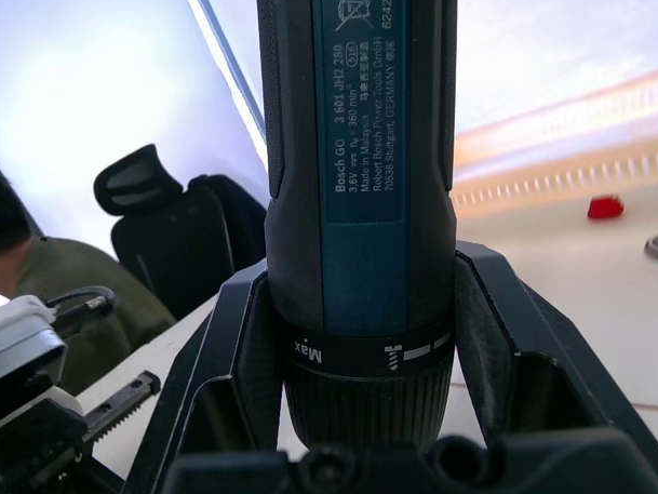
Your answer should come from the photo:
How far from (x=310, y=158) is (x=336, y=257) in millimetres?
17

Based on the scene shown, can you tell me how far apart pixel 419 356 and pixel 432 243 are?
22 mm

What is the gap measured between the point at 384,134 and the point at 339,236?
0.018m

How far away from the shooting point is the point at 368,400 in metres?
0.082

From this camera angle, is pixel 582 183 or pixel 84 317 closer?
pixel 84 317

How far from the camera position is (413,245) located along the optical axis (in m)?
0.072

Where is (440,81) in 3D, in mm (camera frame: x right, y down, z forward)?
(18, -27, 68)

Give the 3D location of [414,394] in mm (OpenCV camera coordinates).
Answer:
(17, 29, 83)

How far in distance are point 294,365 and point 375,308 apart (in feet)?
0.071

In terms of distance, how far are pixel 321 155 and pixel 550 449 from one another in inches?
2.02

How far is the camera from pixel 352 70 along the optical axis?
0.207 feet

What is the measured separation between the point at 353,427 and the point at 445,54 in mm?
71

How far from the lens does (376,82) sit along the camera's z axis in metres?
0.063

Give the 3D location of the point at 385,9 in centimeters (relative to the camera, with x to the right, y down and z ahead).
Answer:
(0.8, -3.6, 6.2)

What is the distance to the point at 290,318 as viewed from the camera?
0.078 meters

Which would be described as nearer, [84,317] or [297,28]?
[297,28]

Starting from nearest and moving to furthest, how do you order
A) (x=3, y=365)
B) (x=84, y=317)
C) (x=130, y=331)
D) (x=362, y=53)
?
1. (x=362, y=53)
2. (x=3, y=365)
3. (x=84, y=317)
4. (x=130, y=331)

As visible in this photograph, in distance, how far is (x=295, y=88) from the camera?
0.214ft

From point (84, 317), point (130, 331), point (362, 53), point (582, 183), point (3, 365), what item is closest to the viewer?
point (362, 53)

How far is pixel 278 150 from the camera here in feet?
0.234

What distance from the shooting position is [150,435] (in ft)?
0.191

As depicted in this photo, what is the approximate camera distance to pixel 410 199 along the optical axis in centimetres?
6.9

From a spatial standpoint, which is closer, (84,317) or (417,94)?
(417,94)
